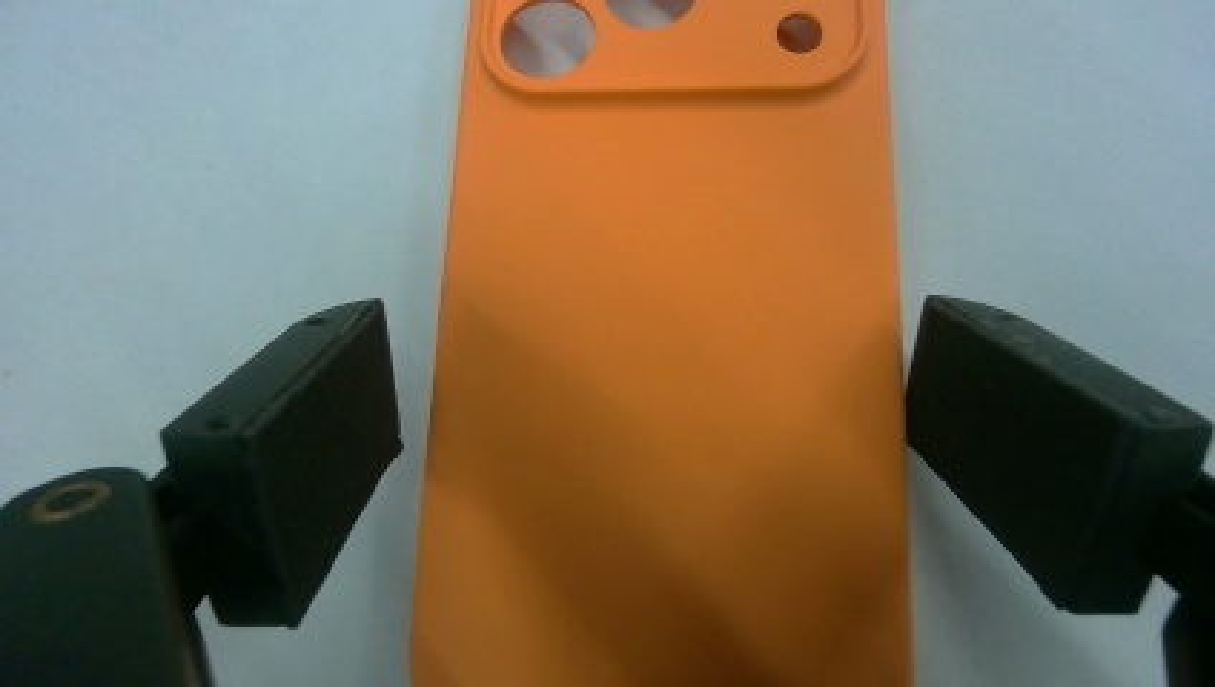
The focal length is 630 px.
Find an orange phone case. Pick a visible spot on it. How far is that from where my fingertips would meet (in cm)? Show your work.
Where the fingertips would meet: pixel (655, 379), depth ≈ 11.2 cm
Orange phone case: pixel (663, 502), depth ≈ 8.7 cm
Ahead = object depth - fingertip depth = 8.7 - 11.2 = -2.5 cm
Right of the fingertips ≈ -0.1 cm
Down from the fingertips ≈ 1.6 cm
Total distance = √(ahead² + right² + down²) = √((-2.5)² + (-0.1)² + 1.6²) = 3.0 cm
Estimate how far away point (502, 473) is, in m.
0.089
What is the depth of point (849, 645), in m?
0.082
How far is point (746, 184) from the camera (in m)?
0.094
